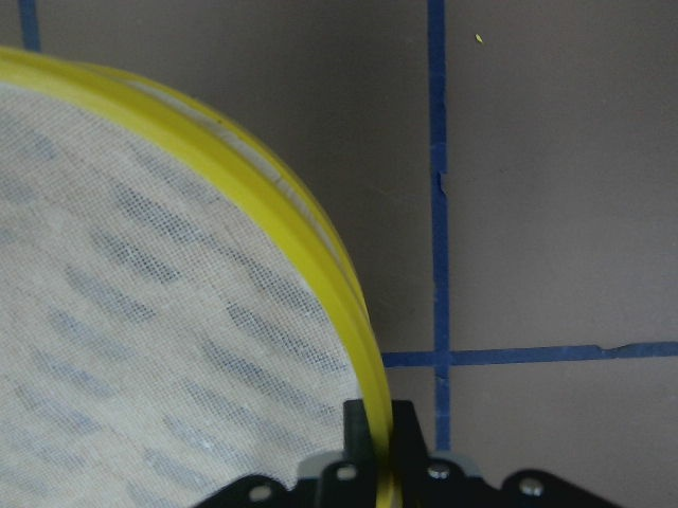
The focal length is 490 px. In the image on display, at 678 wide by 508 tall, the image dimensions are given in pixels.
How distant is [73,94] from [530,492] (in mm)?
136

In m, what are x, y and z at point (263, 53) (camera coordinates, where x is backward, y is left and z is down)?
(-0.291, 0.046, -0.119)

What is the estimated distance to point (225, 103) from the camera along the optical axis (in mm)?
295

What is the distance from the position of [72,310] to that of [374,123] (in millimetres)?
200

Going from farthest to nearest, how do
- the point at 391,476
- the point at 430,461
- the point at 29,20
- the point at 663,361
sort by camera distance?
the point at 663,361 → the point at 29,20 → the point at 391,476 → the point at 430,461

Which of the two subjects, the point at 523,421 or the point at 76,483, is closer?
the point at 76,483

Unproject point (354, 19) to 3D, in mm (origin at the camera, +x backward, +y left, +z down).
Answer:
(-289, -8, -138)

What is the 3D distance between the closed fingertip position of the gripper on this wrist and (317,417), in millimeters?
22

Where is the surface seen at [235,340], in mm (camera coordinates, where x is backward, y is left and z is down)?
(-165, 35, 29)

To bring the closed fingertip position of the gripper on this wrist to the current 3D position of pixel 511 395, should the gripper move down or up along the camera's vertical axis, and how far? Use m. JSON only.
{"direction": "down", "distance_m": 0.036}

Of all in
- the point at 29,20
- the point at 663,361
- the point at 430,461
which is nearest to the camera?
the point at 430,461

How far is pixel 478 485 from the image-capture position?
0.11m

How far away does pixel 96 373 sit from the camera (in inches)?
6.62

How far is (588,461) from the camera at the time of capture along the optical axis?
33.6 cm

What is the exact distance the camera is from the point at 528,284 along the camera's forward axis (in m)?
0.32

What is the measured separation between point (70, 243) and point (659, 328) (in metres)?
0.34

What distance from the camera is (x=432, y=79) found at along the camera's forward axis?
295 mm

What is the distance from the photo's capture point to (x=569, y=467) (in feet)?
1.10

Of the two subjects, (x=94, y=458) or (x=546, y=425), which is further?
(x=546, y=425)

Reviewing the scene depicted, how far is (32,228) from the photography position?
155mm

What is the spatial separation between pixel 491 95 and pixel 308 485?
0.26 m

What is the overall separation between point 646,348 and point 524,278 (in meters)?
0.10

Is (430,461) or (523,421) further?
(523,421)

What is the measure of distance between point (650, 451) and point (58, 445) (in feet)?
1.18

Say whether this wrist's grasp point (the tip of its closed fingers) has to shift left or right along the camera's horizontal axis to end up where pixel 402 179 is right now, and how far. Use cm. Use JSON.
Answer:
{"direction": "right", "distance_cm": 2.6}

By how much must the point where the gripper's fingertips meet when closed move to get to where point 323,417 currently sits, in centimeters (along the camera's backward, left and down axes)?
(-0.9, 1.8, -0.1)

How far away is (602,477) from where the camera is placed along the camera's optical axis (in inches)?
13.33
